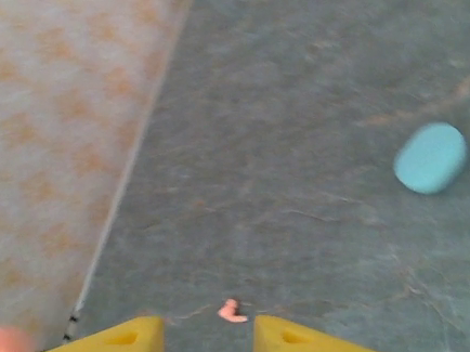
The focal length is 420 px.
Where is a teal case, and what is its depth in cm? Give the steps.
Position in the image: (431, 158)
Edges: (405, 186), (460, 131)
Apparent span = √((460 − 405)² + (186 − 131)²) = 78 px
Real span ≈ 6.0 cm
Depth = focal length × real span / apparent span = 420 × 6.0 / 78 = 32.3 cm
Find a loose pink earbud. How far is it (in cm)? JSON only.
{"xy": [231, 311], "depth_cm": 44.6}
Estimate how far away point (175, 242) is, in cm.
54.9
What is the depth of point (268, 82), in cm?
53.2
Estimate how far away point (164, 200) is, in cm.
59.2
